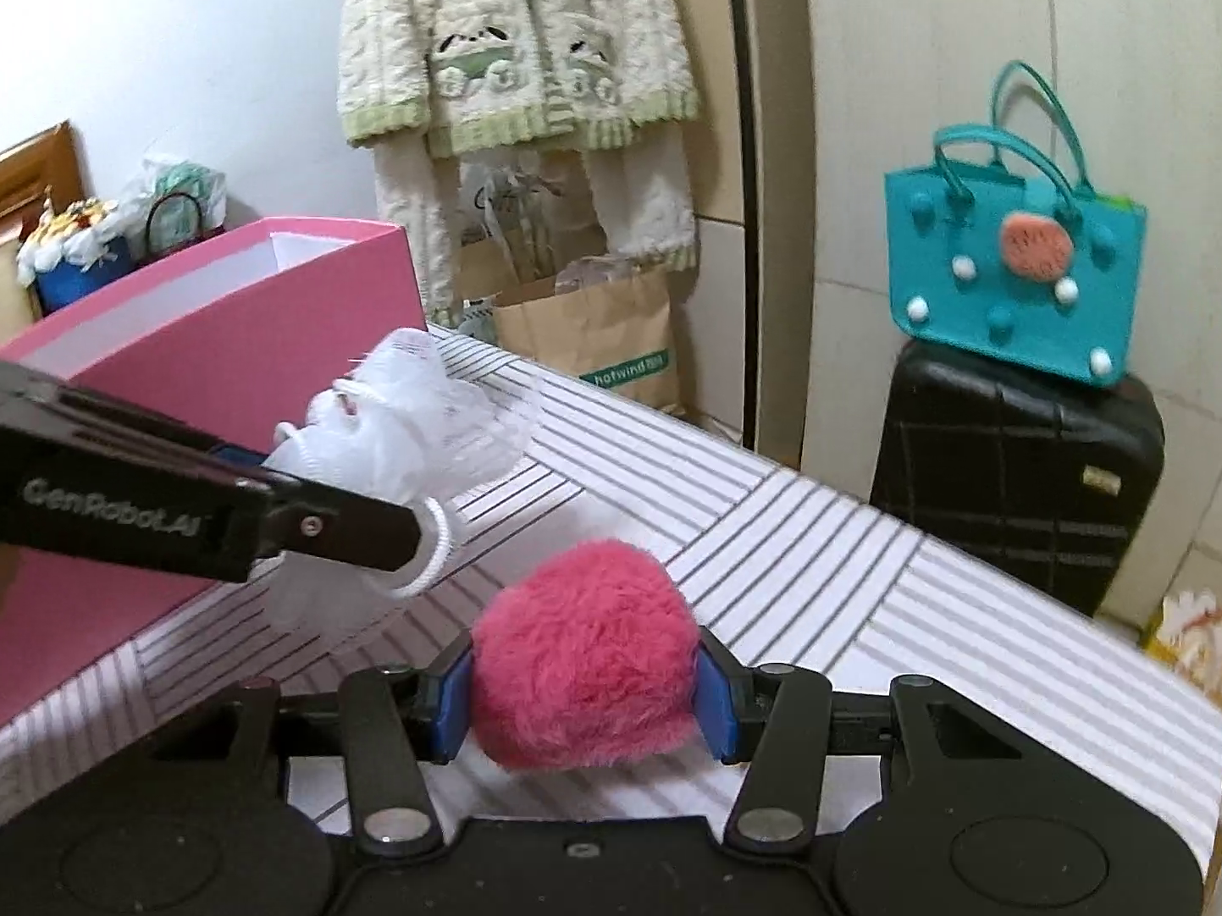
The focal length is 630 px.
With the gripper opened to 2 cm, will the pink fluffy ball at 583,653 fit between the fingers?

no

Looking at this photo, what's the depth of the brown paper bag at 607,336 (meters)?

The brown paper bag at 607,336 sits about 1.082 m away.

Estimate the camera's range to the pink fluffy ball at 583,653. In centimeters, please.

Estimated at 12.2 cm.

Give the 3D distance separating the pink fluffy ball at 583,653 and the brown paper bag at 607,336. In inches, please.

Close to 39.9 in.

